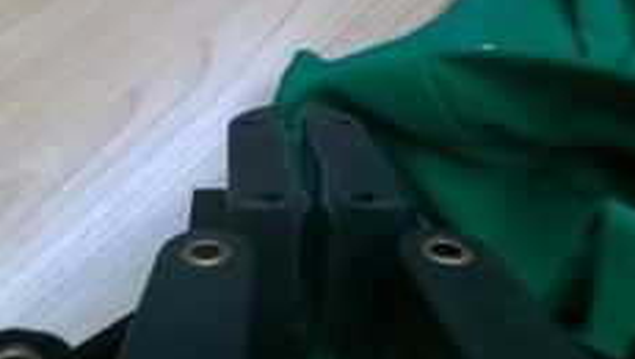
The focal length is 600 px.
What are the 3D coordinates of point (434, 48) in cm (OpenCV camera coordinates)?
(4.3, -4.9, 22.6)

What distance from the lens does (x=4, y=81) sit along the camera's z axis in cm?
18.5

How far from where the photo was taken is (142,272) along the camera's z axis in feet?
0.552

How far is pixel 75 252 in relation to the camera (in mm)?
166

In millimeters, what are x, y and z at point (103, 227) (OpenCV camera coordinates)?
(-63, 14, 171)

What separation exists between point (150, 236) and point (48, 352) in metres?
0.117

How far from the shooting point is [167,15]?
8.28 inches

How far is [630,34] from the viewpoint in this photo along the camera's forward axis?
254 millimetres

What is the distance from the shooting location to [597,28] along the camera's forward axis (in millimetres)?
250

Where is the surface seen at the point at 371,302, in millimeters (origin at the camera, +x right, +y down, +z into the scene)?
(7, 16, 84)

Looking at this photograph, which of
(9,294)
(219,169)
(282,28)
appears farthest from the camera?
(282,28)

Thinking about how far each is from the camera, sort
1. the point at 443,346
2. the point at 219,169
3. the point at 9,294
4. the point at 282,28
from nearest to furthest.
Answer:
the point at 443,346 < the point at 9,294 < the point at 219,169 < the point at 282,28

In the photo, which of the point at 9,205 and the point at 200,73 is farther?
the point at 200,73

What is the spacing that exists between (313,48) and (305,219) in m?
0.139

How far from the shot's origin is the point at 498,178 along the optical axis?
207 millimetres

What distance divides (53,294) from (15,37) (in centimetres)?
9.3

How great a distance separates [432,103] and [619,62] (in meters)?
0.098

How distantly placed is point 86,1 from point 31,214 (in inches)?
3.34

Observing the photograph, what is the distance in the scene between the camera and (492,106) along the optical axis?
0.648 feet

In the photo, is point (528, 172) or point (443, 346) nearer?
point (443, 346)

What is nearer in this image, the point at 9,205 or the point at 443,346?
the point at 443,346

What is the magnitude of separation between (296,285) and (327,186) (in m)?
0.015

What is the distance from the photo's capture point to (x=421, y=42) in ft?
0.740
